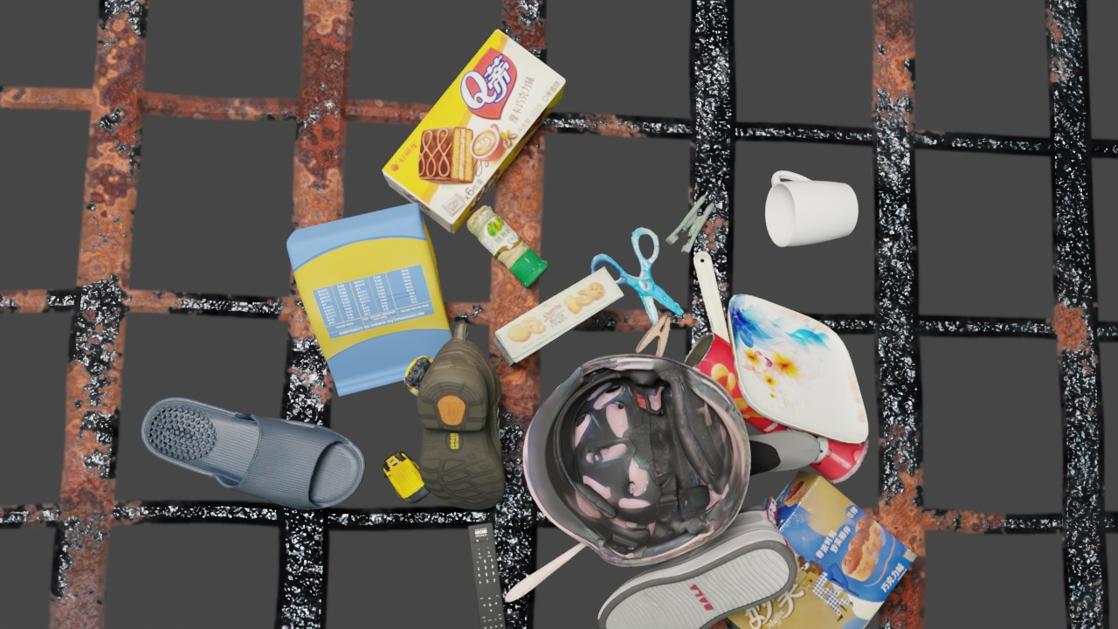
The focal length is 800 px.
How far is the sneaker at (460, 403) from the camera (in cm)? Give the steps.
Opposite edges: (456, 321), (464, 509)
Real size across the line of sight: about 21.7 cm
Apparent size = sqrt((464 - 456)^2 + (509 - 321)^2) = 188 px
Depth = focal length * real size / apparent size = 800 * 21.7 / 188 = 92.3 cm
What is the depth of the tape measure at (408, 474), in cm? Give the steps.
Opposite edges: (391, 454), (420, 500)
Real size across the line of sight: about 6.4 cm
Apparent size = sqrt((420 - 391)^2 + (500 - 454)^2) = 54 px
Depth = focal length * real size / apparent size = 800 * 6.4 / 54 = 94.8 cm
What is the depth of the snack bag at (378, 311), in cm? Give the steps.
Opposite edges: (351, 216), (394, 383)
Real size across the line of sight: about 20.4 cm
Apparent size = sqrt((394 - 351)^2 + (383 - 216)^2) = 172 px
Depth = focal length * real size / apparent size = 800 * 20.4 / 172 = 94.9 cm
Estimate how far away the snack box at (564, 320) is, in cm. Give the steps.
Opposite edges: (499, 351), (614, 279)
Real size across the line of sight: about 15.9 cm
Apparent size = sqrt((614 - 499)^2 + (351 - 279)^2) = 136 px
Depth = focal length * real size / apparent size = 800 * 15.9 / 136 = 93.5 cm
